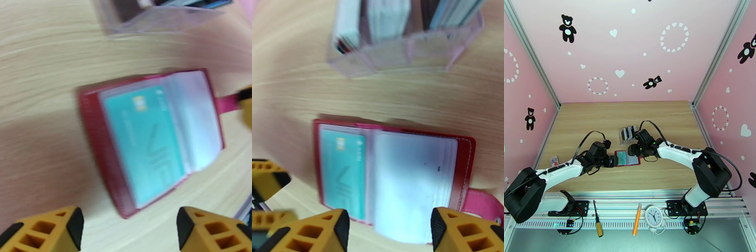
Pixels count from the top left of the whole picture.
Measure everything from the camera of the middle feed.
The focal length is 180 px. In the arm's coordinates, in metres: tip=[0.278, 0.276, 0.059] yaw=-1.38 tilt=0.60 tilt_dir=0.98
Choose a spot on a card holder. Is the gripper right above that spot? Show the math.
Card holder: pixel (466, 165)
Going straight down, the gripper lands at: (415, 189)
Gap right in the image ≈ 0.038 m
Gap up in the image ≈ 0.021 m
Image right, in the arm's axes = (cos(yaw), sin(yaw)) = (cos(-1.38), sin(-1.38)) = (0.190, -0.982)
Image up, in the arm's axes = (-sin(yaw), cos(yaw)) = (0.982, 0.190)
Move = gap right × image right + gap up × image up = 0.038 × (0.190, -0.982) + 0.021 × (0.982, 0.190) = (0.028, -0.033) m
New position = tip + move = (0.278, 0.276) + (0.028, -0.033) = (0.306, 0.243) m
Distance to move = √(0.028² + (-0.033)²) = 0.043 m
Lined up (within 0.02 m)? 0.043 ≥ 0.02, so no
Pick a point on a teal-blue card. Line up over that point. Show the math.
Teal-blue card: pixel (342, 173)
Going straight down, the gripper lands at: (415, 189)
Gap right in the image ≈ -0.072 m
Gap up in the image ≈ 0.003 m
Image right, in the arm's axes = (cos(yaw), sin(yaw)) = (cos(-1.38), sin(-1.38)) = (0.190, -0.982)
Image up, in the arm's axes = (-sin(yaw), cos(yaw)) = (0.982, 0.190)
Move = gap right × image right + gap up × image up = -0.072 × (0.190, -0.982) + 0.003 × (0.982, 0.190) = (-0.011, 0.071) m
New position = tip + move = (0.278, 0.276) + (-0.011, 0.071) = (0.267, 0.347) m
Distance to move = √((-0.011)² + 0.071²) = 0.072 m
Lined up before the move (within 0.02 m)? 0.072 ≥ 0.02, so no
